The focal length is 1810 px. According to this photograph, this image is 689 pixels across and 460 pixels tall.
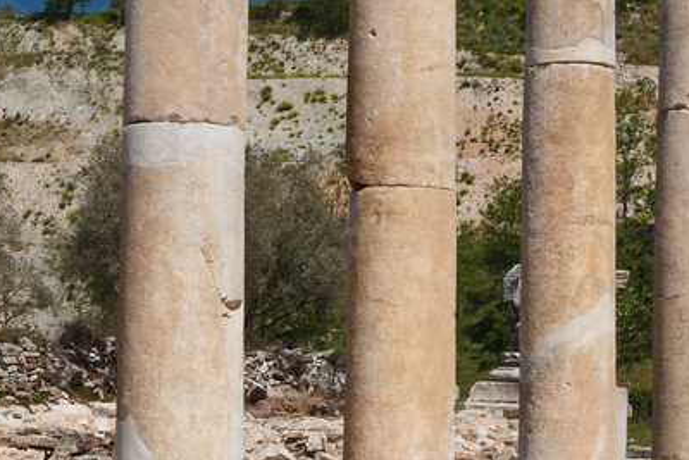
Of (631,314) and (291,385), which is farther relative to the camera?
(631,314)

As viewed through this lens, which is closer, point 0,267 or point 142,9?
point 142,9

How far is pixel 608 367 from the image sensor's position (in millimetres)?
10359

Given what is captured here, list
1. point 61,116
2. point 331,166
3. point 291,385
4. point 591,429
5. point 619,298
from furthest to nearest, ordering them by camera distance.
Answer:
point 61,116 > point 331,166 > point 619,298 > point 291,385 > point 591,429

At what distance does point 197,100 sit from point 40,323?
43.3 metres

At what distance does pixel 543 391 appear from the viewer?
10.2m

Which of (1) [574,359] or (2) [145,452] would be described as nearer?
(2) [145,452]

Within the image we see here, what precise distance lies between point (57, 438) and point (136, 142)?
10.3 m

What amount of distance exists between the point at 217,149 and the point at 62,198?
57296 millimetres

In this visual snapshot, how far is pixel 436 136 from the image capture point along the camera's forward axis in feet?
29.8

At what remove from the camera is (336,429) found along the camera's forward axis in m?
20.7

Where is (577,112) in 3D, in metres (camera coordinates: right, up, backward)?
(1.34, 0.67, -10.36)

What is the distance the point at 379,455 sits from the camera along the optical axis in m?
8.87

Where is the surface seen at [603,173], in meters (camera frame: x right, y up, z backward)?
(1.49, 0.33, -10.35)

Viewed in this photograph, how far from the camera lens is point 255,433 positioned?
20840mm

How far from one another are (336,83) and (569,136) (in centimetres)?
6344

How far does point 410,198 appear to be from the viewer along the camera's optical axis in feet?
29.5

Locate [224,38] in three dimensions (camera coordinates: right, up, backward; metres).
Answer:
(-0.50, 0.81, -7.75)

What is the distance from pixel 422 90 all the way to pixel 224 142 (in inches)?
64.3

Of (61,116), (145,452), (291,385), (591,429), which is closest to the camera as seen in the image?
(145,452)

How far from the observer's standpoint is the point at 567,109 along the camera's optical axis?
1038cm

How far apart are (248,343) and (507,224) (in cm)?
1526

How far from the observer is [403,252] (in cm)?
897
